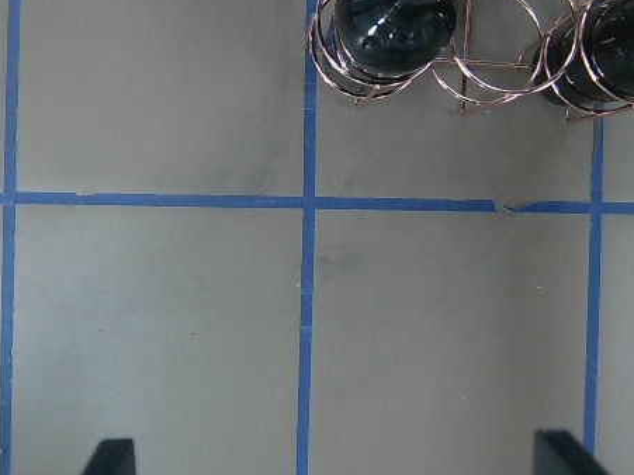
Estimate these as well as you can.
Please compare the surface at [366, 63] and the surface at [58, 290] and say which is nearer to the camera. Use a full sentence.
The surface at [366, 63] and the surface at [58, 290] differ in depth, and the closer of them is the surface at [366, 63].
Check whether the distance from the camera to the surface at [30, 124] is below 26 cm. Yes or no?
No.
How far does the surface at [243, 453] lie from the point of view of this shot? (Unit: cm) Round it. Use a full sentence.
The distance from the camera to the surface at [243, 453] comes out to 54 cm.
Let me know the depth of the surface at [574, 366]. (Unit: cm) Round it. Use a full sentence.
Along the camera's viewing axis, the surface at [574, 366] is 56 cm out.
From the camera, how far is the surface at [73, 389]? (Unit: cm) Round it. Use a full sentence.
The distance from the camera to the surface at [73, 389] comes out to 53 cm.
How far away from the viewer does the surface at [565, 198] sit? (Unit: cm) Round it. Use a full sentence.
The range from the camera to the surface at [565, 198] is 55 cm.
